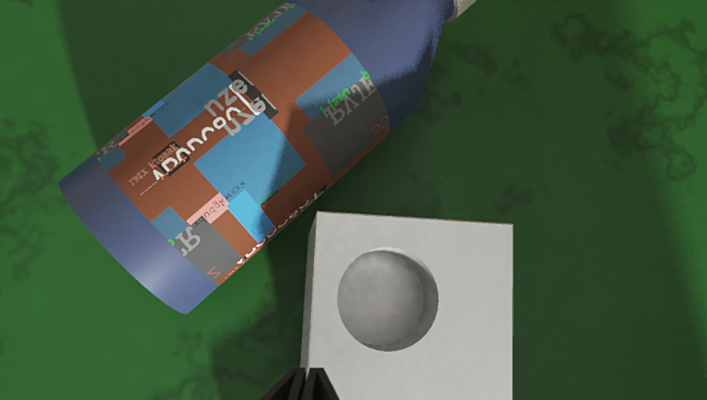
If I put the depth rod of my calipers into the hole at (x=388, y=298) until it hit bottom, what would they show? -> 0.02 m.
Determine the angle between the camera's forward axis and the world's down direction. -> 11°.
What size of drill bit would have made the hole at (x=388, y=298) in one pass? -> 0.03 m.
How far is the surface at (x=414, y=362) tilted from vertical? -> 90°.
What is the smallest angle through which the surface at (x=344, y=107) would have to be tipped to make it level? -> 32°.
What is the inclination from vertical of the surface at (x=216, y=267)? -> 27°.
